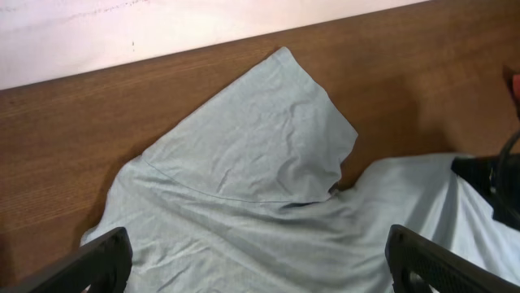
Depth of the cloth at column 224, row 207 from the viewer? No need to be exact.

12 in

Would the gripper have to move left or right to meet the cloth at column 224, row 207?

left

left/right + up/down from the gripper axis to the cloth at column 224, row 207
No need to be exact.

2 in to the left; 5 in down

